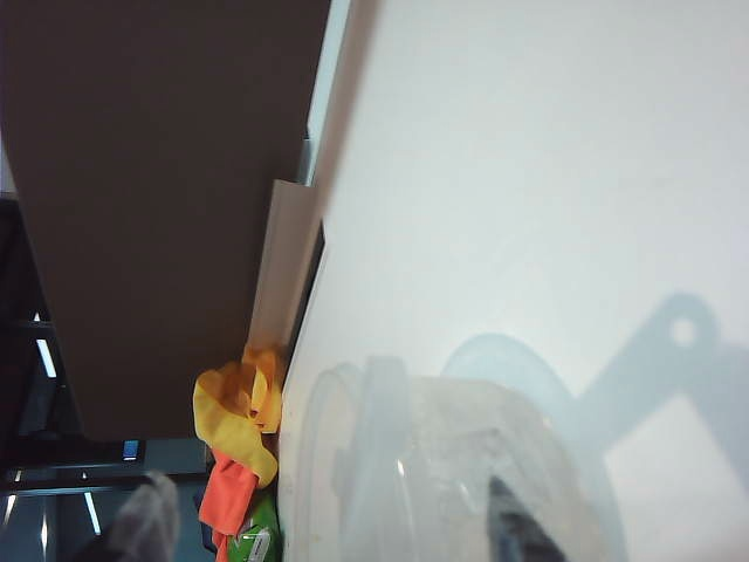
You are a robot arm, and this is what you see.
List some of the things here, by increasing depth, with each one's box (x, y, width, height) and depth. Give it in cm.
- dark brown panel: [0, 0, 329, 440], 60.4 cm
- green plastic package: [227, 489, 54, 73], 73.0 cm
- orange cloth: [199, 448, 58, 114], 83.8 cm
- yellow cloth: [193, 349, 89, 139], 88.5 cm

